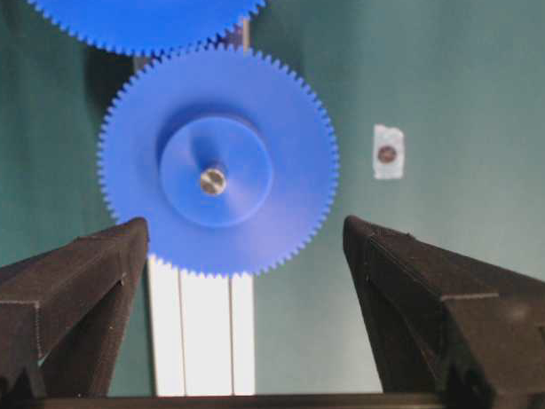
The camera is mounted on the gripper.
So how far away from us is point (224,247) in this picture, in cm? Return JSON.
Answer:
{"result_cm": 30.4}
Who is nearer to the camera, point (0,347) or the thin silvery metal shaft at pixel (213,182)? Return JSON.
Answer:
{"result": "point (0,347)"}
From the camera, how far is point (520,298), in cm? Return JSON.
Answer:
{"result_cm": 9.7}
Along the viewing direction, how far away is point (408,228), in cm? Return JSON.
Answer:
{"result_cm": 36.0}
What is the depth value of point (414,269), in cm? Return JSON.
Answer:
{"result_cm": 11.4}
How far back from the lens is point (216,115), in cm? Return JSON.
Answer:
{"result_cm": 28.4}
